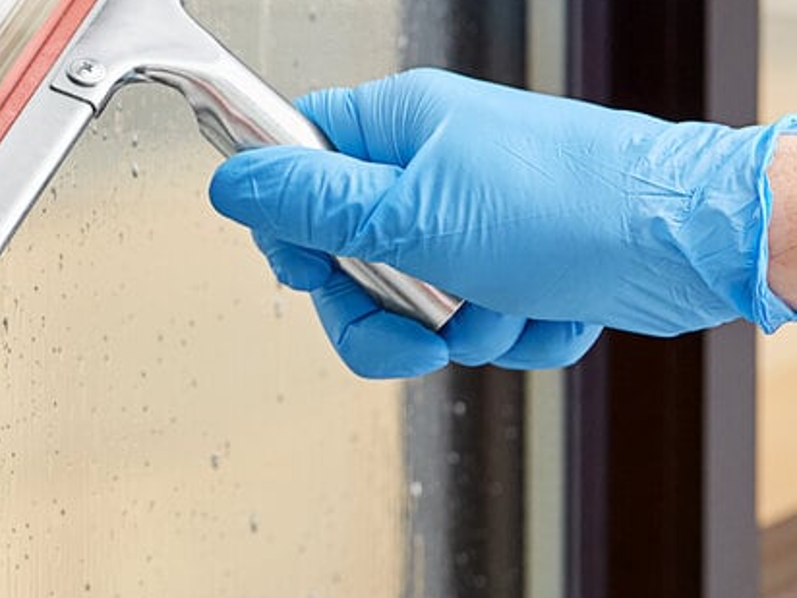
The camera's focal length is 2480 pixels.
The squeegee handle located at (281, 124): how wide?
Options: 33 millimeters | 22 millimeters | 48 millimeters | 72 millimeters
33 millimeters
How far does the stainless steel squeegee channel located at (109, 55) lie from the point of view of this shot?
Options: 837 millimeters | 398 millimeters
837 millimeters
